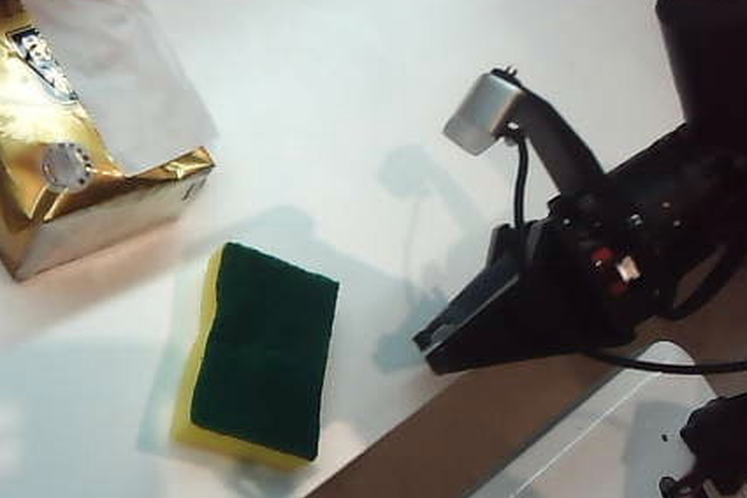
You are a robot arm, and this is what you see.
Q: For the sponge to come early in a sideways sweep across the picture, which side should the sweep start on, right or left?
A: left
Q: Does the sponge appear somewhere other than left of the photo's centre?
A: no
